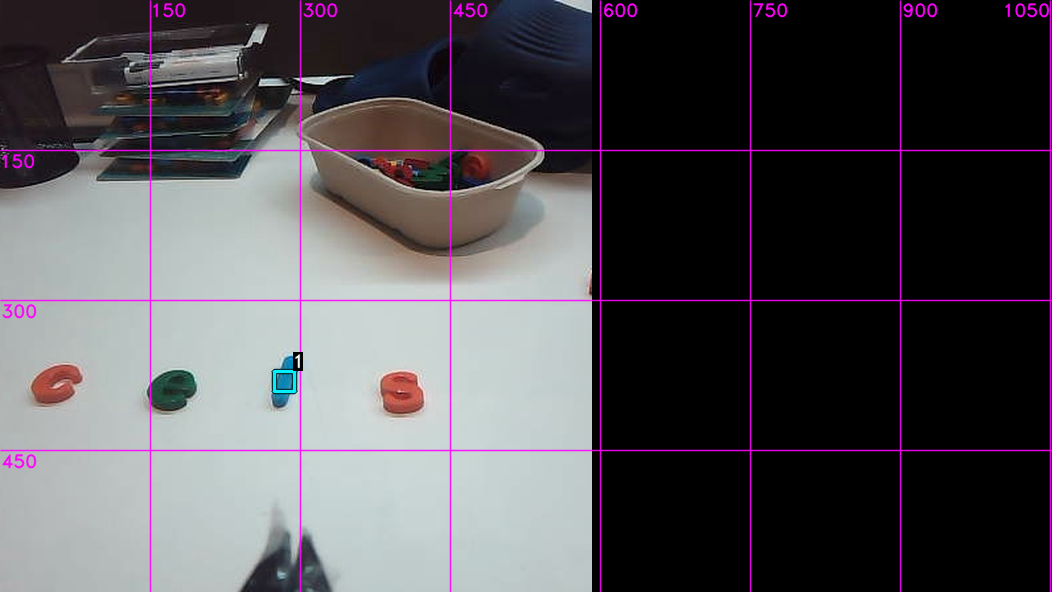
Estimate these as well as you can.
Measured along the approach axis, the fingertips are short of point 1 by 17.4cm.
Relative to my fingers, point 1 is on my left.
